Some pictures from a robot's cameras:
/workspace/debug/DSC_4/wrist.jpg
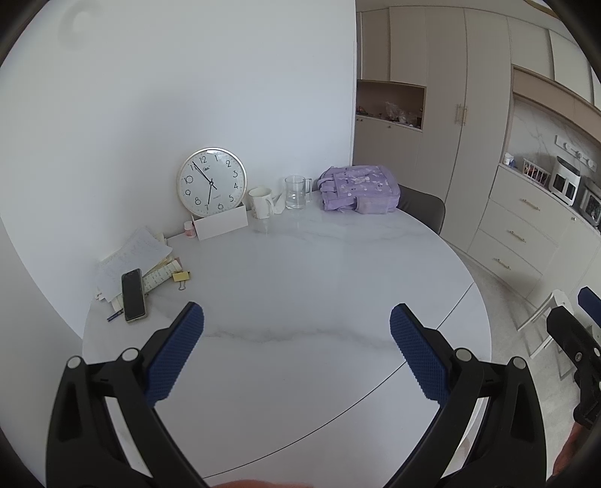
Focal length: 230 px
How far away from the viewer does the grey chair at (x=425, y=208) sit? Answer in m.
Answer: ~0.87 m
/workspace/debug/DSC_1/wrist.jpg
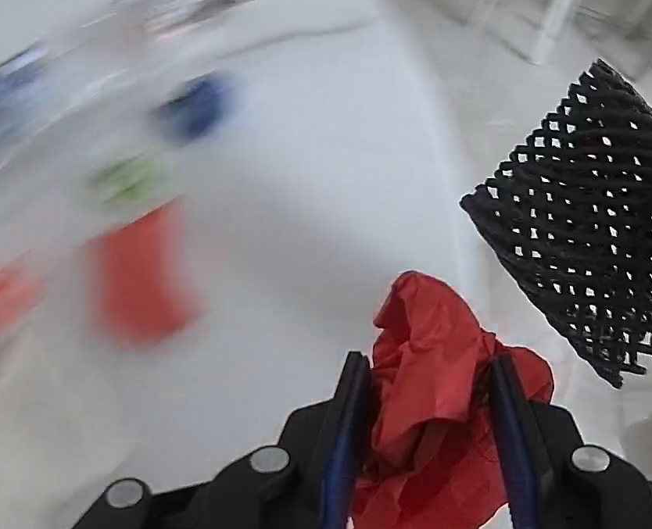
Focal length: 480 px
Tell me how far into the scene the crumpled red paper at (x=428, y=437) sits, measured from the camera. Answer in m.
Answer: ~0.10 m
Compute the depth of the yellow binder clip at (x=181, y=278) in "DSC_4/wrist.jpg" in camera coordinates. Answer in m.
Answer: ~0.61 m
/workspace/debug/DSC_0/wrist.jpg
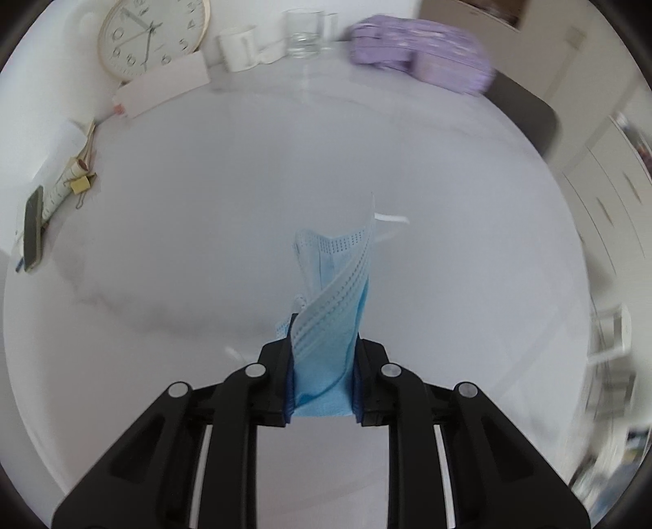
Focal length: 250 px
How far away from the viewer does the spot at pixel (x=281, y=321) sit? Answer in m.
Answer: ~0.22 m
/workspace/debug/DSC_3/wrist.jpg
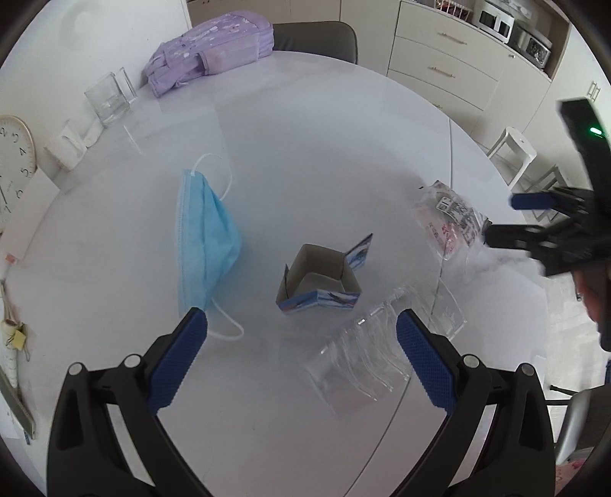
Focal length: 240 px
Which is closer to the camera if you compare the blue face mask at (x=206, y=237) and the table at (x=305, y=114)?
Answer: the blue face mask
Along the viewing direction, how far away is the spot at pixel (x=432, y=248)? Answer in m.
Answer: ~0.22 m
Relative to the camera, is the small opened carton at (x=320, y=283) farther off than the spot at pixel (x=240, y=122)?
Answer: no
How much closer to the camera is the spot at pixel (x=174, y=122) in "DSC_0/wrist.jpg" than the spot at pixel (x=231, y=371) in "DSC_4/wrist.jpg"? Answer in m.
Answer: 0.08 m
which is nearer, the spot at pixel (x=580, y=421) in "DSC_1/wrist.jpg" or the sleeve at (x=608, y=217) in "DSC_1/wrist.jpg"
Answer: the sleeve at (x=608, y=217) in "DSC_1/wrist.jpg"
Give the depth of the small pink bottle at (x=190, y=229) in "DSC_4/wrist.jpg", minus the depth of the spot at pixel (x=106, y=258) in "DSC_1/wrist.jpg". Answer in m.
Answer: 0.53 m
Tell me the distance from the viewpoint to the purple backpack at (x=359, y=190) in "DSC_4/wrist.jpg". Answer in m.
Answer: ~0.90 m
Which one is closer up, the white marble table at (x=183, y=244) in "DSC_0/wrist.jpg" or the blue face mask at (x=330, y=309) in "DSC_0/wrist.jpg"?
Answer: the blue face mask
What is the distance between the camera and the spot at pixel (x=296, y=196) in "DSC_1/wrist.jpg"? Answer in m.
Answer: ~0.29 m
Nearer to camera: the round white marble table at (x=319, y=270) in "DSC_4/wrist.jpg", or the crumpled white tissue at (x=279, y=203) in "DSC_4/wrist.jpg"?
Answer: the round white marble table
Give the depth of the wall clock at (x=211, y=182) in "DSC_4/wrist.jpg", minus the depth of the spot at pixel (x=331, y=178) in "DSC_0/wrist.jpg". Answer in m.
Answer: 0.48 m
